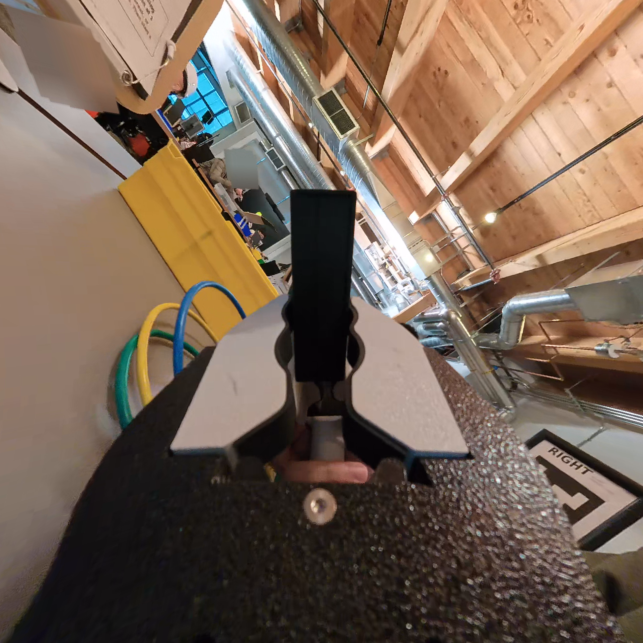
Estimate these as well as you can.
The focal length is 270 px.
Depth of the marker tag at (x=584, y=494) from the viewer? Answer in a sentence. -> The marker tag at (x=584, y=494) has a depth from the camera of 58.3 cm.
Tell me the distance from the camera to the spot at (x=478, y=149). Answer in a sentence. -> The scene depth at the spot at (x=478, y=149) is 252.6 cm.
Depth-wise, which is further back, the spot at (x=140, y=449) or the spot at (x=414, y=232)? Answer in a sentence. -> As for the spot at (x=140, y=449) and the spot at (x=414, y=232), the farther away is the spot at (x=414, y=232).
